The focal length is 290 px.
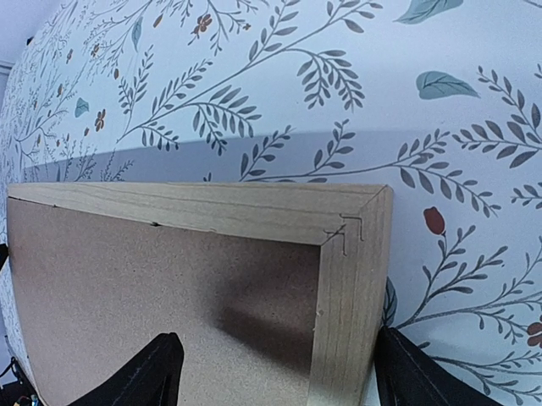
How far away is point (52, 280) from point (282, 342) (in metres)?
0.226

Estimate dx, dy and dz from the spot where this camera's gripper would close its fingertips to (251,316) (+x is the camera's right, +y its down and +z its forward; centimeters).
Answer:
(-1.0, -0.6, 1.8)

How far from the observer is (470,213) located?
0.082 metres

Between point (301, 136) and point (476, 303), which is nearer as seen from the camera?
point (476, 303)

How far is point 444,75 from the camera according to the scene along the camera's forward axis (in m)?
0.085

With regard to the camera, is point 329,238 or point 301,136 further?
point 301,136

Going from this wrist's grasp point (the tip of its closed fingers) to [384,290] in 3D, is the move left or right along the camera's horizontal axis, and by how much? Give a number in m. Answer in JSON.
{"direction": "right", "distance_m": 0.037}

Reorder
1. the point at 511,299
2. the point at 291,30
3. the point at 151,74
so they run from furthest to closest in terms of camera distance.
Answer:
the point at 151,74 > the point at 291,30 > the point at 511,299

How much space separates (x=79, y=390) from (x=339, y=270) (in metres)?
0.283

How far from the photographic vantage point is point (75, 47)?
226mm

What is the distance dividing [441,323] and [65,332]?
27.9 centimetres

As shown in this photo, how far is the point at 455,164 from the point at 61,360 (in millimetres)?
349

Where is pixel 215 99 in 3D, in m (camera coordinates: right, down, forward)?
(-0.027, -0.049, 0.131)

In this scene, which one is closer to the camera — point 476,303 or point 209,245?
point 476,303

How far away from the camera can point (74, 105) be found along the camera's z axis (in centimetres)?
21.2

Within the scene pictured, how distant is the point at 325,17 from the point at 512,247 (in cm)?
11.6

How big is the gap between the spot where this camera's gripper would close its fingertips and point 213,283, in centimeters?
4.1

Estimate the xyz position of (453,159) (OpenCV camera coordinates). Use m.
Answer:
(0.062, -0.014, 0.085)

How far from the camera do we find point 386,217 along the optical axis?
8.3 cm

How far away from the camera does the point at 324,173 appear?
0.107 meters

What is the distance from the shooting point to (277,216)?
93 millimetres

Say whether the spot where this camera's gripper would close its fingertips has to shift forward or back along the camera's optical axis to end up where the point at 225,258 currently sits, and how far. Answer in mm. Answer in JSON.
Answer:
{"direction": "forward", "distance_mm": 24}

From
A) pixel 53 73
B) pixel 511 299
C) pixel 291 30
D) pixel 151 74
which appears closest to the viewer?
pixel 511 299

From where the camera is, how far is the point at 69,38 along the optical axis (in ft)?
0.789

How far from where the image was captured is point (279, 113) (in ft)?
0.378

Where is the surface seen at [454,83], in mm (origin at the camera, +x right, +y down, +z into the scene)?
(65, -42, 83)

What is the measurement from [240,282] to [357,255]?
5.3cm
